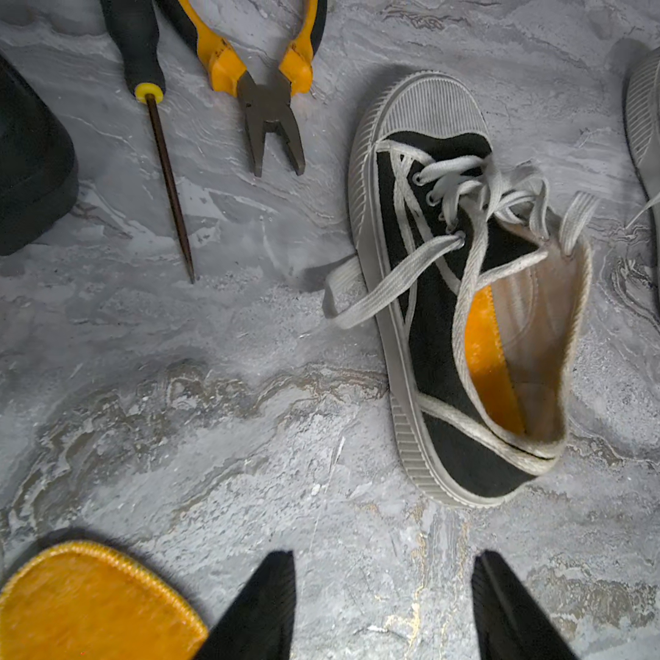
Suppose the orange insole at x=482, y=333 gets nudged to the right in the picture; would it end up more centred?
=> no
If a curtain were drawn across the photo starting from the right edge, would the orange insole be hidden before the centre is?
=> yes
